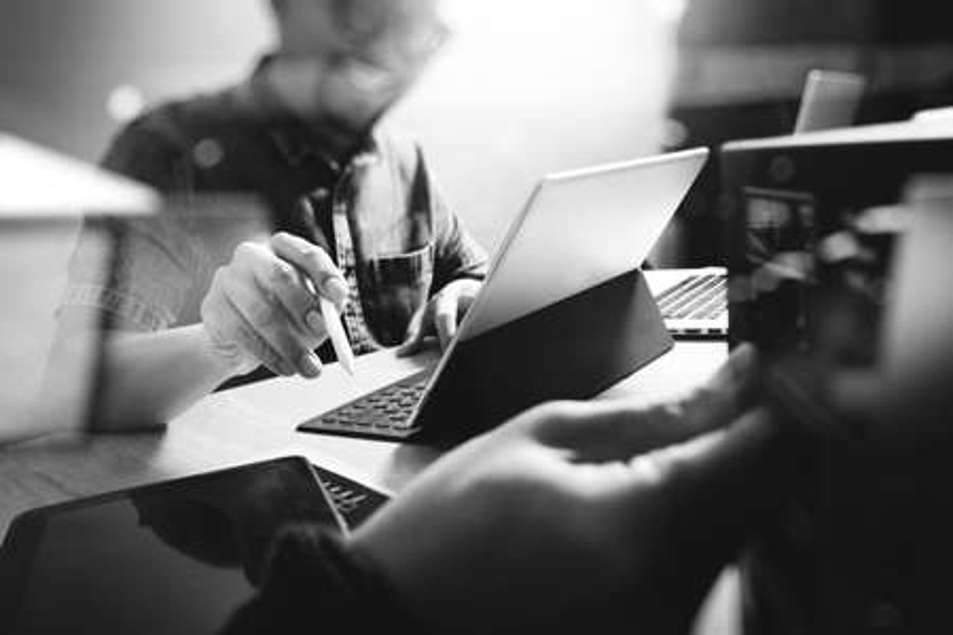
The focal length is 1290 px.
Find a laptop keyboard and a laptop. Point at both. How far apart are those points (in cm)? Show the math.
Laptop keyboard: pixel (375, 411), depth ≈ 107.6 cm
Laptop: pixel (545, 310), depth ≈ 101.5 cm
Gap across the image ≈ 16.2 cm
Depth gap = 107.6 − 101.5 = 6.1 cm
Distance = √(gap across the image² + depth gap²) = √(16.2² + 6.1²) = 17.3 cm
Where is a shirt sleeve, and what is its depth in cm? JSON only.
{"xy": [138, 244], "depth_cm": 139.9}
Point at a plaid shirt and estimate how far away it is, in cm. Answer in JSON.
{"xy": [297, 195], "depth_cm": 156.7}
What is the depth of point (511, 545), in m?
0.678
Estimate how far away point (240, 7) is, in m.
2.119
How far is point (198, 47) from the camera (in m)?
2.089
